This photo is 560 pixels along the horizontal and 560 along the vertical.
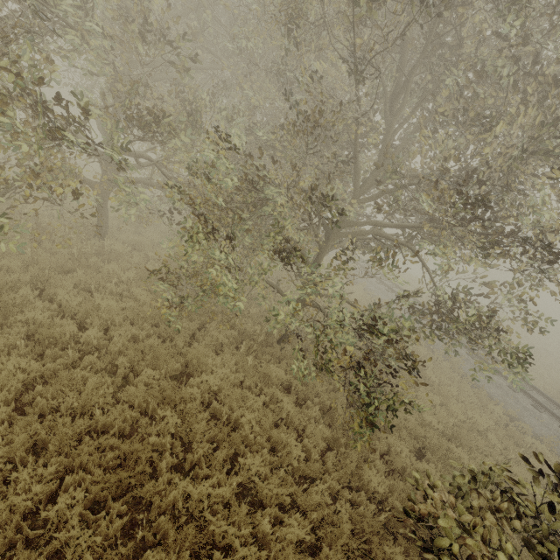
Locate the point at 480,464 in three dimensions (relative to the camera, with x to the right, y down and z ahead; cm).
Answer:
(315, 289, 440)

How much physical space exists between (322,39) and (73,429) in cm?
823

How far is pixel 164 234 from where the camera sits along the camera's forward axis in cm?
1313

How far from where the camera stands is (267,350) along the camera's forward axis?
8.29m

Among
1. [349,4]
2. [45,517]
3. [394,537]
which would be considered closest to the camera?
[45,517]

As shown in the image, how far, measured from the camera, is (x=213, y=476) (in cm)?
491

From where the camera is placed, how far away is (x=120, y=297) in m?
8.22

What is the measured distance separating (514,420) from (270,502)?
10.7 meters

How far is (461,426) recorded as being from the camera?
9.11m

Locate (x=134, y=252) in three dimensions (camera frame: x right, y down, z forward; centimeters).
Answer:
(-554, -105, 1065)

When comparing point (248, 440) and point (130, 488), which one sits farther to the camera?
point (248, 440)

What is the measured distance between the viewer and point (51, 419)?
4.86m

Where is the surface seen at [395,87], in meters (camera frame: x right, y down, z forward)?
(2.67, -4.43, 6.46)

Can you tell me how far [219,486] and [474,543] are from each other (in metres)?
3.72

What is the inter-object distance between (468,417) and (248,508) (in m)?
8.48

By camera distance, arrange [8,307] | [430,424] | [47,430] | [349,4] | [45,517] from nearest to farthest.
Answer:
[45,517] < [47,430] < [349,4] < [8,307] < [430,424]

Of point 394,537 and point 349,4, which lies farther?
point 394,537

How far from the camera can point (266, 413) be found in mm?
6383

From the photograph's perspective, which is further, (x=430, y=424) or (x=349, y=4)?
(x=430, y=424)

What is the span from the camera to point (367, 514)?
17.0 ft

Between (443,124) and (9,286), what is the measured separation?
36.1 ft

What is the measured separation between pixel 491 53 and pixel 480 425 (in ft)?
32.9

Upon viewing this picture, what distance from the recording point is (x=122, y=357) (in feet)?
20.4
